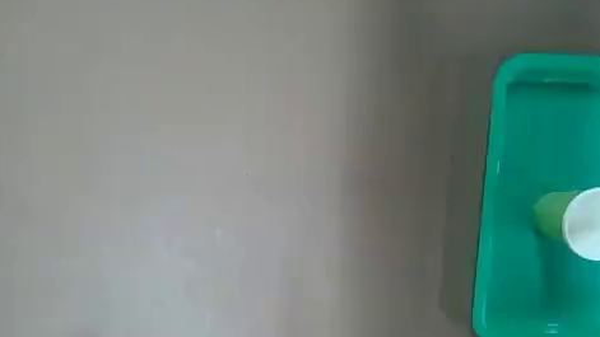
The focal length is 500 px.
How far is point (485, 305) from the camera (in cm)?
56.7
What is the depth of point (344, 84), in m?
0.564
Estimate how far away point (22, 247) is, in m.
0.591
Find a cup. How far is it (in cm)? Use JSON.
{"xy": [595, 220], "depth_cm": 48.8}
